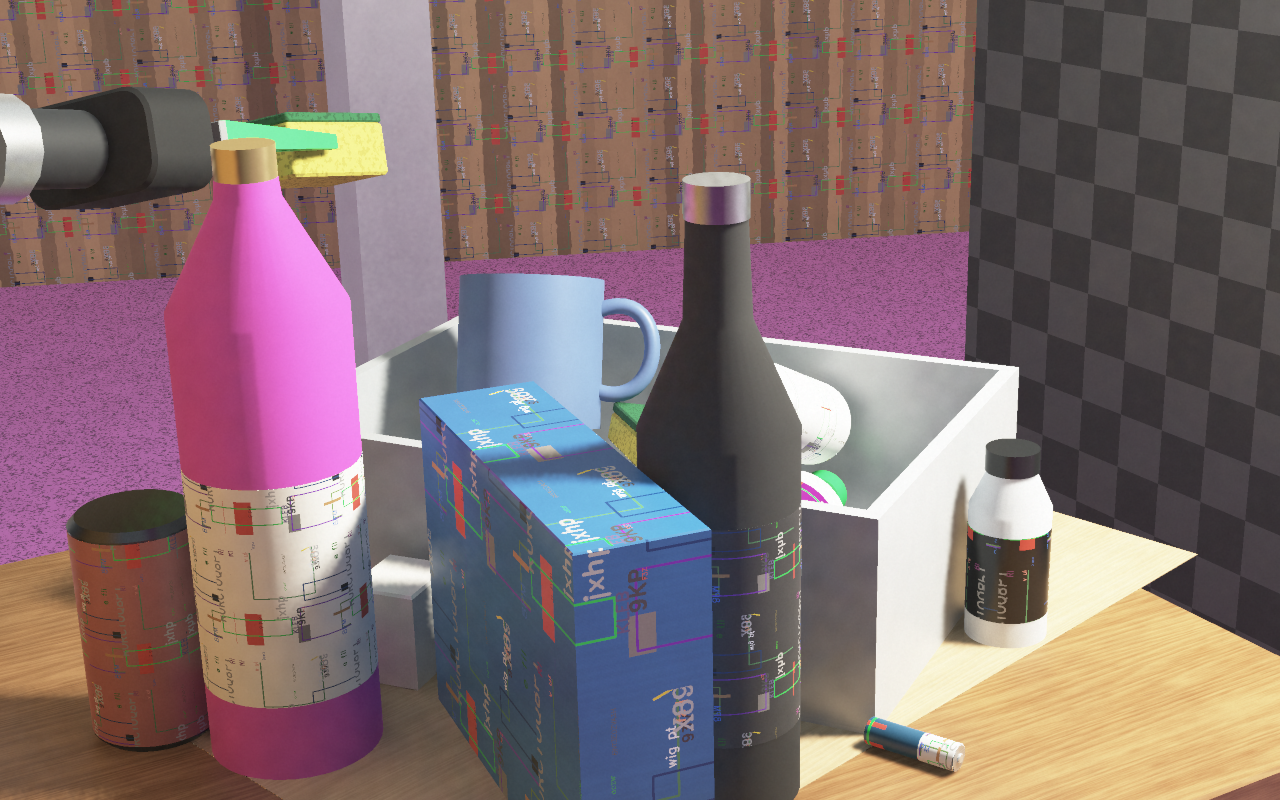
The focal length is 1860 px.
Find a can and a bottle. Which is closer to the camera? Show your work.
Can: pixel (138, 619), depth: about 92.9 cm
Bottle: pixel (736, 486), depth: about 82.5 cm
Comparison: 82.5 < 92.9
Closer: bottle
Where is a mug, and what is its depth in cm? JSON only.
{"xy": [546, 338], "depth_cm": 113.0}
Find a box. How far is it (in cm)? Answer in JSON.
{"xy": [565, 604], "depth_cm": 77.4}
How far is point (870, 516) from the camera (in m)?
0.920
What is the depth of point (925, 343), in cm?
369.3
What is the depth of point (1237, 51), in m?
1.253
